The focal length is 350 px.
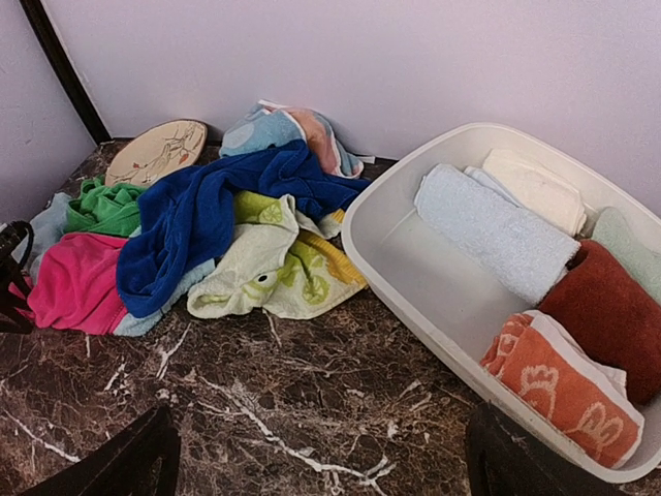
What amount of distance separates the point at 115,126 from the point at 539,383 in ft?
2.820

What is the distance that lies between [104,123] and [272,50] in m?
0.497

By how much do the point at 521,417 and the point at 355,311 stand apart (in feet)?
0.623

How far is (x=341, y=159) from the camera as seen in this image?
0.455m

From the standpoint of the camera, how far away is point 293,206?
382 mm

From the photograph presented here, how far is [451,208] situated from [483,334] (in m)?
0.129

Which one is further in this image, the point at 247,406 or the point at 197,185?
the point at 197,185

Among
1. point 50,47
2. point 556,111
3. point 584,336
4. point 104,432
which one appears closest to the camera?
point 584,336

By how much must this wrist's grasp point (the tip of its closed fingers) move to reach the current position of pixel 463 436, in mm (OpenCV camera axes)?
(121, 108, 162)

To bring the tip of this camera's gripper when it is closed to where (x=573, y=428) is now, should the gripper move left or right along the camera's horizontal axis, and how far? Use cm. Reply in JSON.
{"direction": "right", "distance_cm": 17.8}

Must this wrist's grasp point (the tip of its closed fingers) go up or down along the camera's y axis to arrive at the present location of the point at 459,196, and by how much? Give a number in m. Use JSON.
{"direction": "up", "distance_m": 0.104}

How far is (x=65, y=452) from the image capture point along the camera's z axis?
0.274 metres

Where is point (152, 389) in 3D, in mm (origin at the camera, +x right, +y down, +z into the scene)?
(-174, 145, 318)

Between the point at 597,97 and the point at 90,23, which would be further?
the point at 90,23

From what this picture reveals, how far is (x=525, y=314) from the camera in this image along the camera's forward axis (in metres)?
0.266

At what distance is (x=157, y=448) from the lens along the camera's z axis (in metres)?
0.080

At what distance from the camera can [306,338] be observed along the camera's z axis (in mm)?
335

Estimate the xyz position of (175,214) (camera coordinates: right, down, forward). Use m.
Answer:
(-0.161, -0.038, 0.368)

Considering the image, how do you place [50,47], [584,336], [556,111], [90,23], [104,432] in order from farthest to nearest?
[50,47] → [90,23] → [556,111] → [104,432] → [584,336]

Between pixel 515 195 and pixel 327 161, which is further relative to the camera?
pixel 327 161

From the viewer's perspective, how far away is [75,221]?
419 mm

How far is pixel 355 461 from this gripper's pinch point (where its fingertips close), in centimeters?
20.8

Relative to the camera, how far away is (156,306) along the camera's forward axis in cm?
33.1

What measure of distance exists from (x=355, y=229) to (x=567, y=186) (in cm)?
25.4

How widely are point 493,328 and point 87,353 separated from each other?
1.481 ft

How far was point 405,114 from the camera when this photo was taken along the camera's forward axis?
43.5 cm

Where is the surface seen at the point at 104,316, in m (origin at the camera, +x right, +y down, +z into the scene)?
(-0.240, 0.075, 0.338)
